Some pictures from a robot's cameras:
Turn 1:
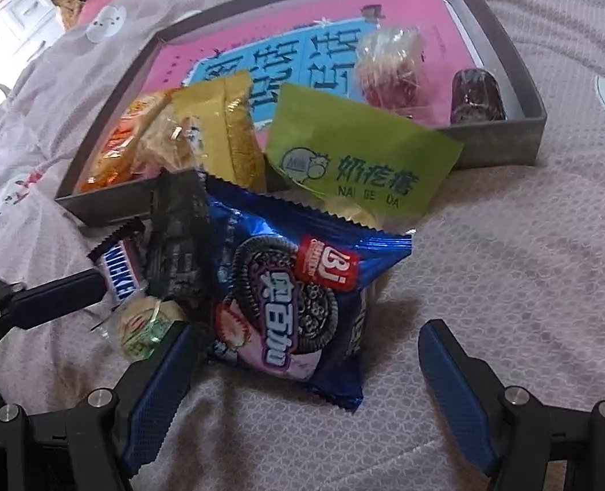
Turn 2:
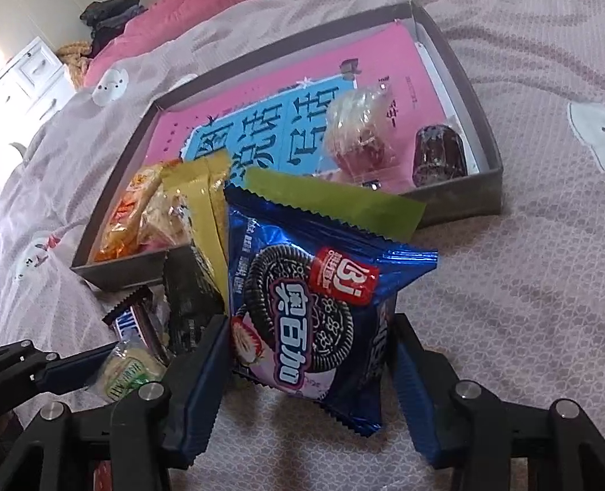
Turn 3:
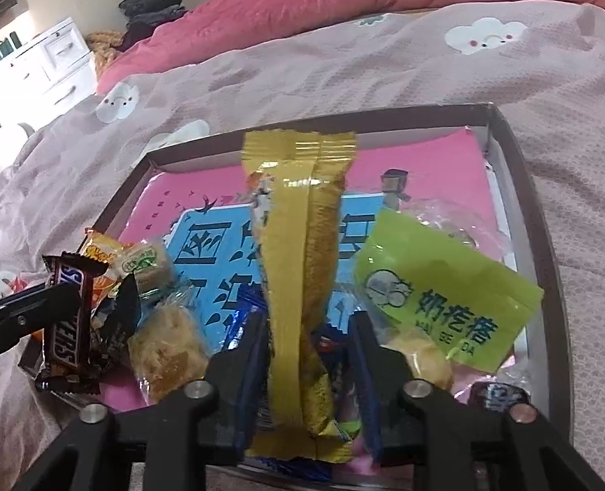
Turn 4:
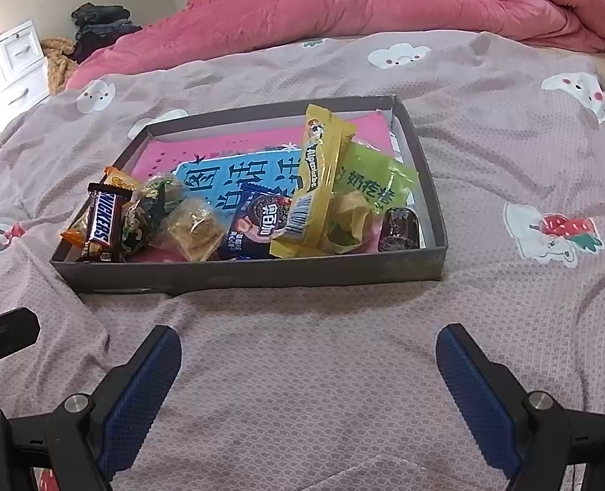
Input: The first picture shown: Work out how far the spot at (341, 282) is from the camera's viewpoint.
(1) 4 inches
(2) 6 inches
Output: 1
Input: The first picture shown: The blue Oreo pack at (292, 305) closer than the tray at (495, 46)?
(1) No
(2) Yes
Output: 2
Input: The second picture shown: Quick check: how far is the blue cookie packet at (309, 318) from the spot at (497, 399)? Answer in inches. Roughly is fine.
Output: 2 inches
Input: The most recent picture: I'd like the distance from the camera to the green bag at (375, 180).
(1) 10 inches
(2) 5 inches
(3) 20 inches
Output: 1
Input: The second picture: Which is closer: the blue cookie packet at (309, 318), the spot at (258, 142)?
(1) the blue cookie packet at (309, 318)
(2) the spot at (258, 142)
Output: 1
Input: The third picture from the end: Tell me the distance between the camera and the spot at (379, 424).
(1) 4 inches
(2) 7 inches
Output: 1
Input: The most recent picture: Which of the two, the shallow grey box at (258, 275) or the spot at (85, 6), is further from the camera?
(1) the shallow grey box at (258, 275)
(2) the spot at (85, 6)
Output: 2
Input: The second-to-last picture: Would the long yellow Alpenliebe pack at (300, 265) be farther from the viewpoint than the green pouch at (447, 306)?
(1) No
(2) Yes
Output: 1
